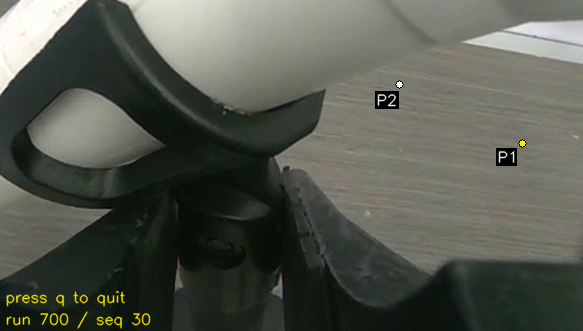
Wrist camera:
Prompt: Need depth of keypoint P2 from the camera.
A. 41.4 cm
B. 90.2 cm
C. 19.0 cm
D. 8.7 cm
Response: A.

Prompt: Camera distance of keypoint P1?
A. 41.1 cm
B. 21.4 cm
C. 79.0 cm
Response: A.

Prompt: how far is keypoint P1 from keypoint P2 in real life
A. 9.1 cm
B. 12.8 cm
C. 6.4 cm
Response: A.

